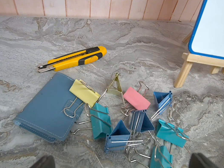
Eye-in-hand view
[request] L/R offset to the blue wallet at <47, 110> from the tips (centimetres)? Positive means right.
[reply] -11.7
[request] Is the binder clips at <118, 135> less than 20 centimeters away from the gripper tips or not? Answer yes or no.
[reply] yes
[request] How deep is the blue wallet at <47, 110> relative to the fingertips, in the gripper's pointing direction (centimetres)?
[reply] 11.6
